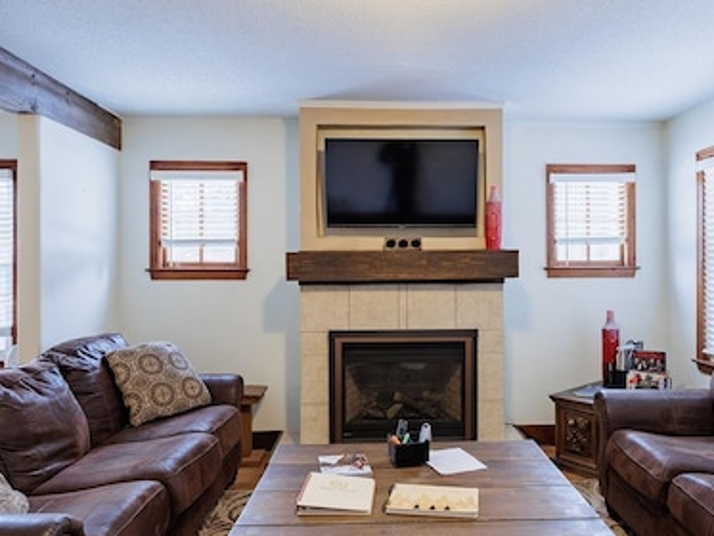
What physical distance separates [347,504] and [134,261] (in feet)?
10.3

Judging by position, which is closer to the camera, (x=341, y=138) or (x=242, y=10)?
(x=242, y=10)

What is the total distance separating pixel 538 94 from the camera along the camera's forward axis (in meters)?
3.64

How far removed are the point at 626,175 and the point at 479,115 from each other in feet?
4.56

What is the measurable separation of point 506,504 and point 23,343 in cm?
298

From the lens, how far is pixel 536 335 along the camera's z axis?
14.1 ft

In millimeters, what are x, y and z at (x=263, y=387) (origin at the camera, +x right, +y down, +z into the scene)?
(-674, 885, 4214)

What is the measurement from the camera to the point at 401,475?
2.24m

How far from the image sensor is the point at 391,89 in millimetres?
3619

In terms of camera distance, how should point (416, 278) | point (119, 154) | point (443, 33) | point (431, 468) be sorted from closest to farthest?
point (431, 468) → point (443, 33) → point (416, 278) → point (119, 154)

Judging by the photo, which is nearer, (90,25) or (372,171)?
(90,25)

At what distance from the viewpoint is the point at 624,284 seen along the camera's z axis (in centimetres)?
425

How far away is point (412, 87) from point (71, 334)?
107 inches

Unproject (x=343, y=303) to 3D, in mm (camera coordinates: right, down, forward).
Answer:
(-76, 244, 3875)

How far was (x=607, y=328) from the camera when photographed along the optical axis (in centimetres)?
399

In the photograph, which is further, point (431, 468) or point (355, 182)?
point (355, 182)

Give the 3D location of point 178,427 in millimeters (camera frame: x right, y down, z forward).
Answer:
(-938, 857, 3098)

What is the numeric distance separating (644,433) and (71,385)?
297cm

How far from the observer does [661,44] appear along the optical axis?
9.06 feet

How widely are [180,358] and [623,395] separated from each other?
2.61 m

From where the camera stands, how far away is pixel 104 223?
4.26 metres

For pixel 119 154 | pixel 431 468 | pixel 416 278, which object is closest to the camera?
pixel 431 468

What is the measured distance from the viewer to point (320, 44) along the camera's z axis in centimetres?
292
